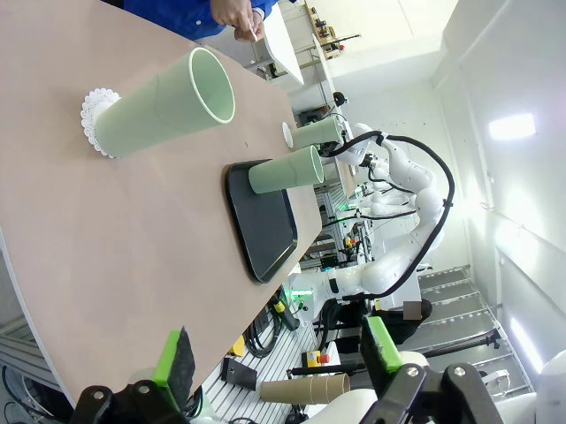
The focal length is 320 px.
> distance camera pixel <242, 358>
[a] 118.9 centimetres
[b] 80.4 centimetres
[b] 80.4 centimetres
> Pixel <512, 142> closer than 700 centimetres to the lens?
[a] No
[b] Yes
[b] Yes
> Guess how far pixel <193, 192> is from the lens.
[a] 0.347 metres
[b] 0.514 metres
[b] 0.514 metres
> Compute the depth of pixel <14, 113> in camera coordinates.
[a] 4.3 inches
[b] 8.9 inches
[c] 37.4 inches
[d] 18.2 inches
[b] 8.9 inches
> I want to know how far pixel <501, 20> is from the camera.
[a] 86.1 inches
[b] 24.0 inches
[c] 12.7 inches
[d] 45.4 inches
[a] 86.1 inches
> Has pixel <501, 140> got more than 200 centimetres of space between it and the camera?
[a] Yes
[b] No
[a] Yes
